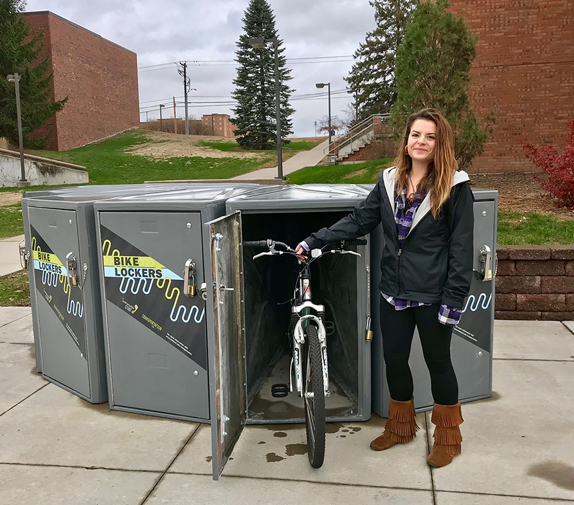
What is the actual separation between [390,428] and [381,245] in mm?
1145

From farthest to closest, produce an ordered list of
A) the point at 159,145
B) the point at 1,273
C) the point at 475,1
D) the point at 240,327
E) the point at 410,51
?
1. the point at 159,145
2. the point at 475,1
3. the point at 410,51
4. the point at 1,273
5. the point at 240,327

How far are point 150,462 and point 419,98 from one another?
11.1 meters

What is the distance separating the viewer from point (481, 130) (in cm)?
1262

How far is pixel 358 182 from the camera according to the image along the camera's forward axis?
1700 cm

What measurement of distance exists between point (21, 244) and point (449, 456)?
3.73 m

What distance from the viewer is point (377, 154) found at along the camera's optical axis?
26031 mm

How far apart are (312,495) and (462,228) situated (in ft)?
5.18

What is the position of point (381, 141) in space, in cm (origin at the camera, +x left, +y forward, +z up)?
(-440, 2617, 519)

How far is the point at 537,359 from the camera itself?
15.7 feet

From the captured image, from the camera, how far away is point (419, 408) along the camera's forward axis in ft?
12.5

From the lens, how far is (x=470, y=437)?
351 centimetres

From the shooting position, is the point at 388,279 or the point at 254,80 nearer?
the point at 388,279

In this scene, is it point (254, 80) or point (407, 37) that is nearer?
point (407, 37)

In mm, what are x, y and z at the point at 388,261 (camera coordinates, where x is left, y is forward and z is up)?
(-556, 3078, -49)

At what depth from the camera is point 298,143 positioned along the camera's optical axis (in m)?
46.0

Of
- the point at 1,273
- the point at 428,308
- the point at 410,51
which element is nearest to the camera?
the point at 428,308

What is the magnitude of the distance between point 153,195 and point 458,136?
395 inches

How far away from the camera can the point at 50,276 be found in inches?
168

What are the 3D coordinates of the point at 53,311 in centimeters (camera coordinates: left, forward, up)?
(181, 432, -45)

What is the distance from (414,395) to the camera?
12.4 feet

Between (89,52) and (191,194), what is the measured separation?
154ft
